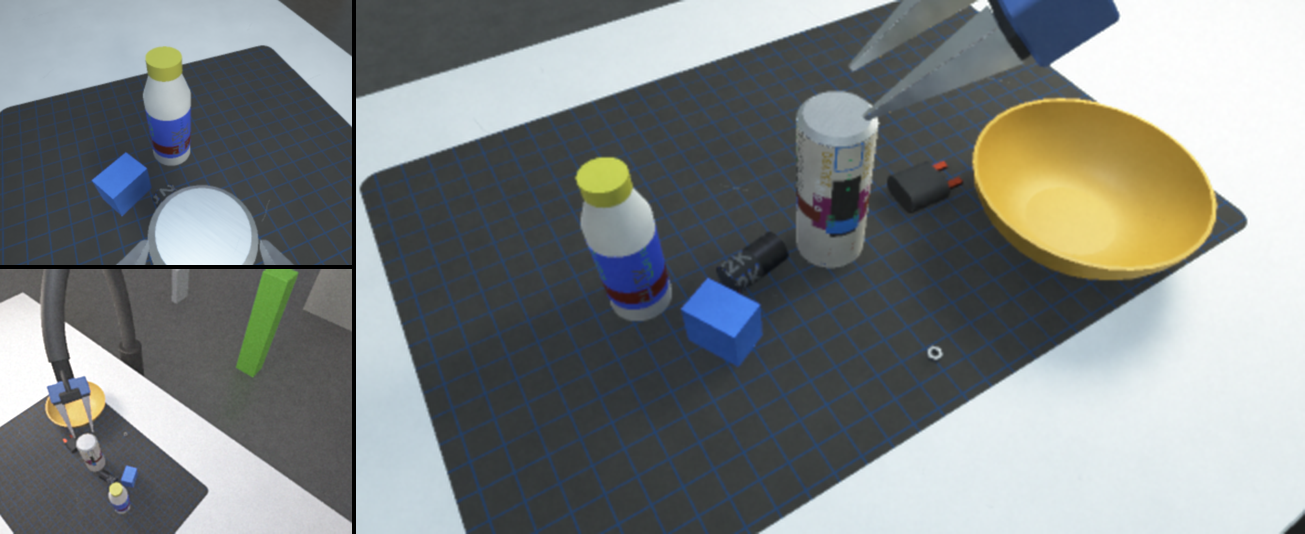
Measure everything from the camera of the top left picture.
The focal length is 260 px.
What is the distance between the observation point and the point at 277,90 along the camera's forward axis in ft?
1.250

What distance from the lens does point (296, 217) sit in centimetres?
25.3

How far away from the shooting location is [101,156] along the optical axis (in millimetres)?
314

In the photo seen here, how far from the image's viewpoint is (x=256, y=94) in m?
0.376

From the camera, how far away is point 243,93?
37.8 centimetres

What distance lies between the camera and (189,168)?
298mm

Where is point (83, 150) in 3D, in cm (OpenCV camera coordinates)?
(-11.1, 2.3, 32.2)

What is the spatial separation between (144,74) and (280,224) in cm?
28.7

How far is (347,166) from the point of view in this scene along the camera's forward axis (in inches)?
11.43

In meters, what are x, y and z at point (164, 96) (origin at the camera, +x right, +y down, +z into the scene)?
(-0.009, -0.030, 0.229)

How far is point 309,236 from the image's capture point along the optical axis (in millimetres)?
240

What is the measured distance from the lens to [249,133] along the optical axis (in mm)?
329

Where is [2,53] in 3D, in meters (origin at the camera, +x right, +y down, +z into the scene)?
(-0.283, -0.127, 0.461)
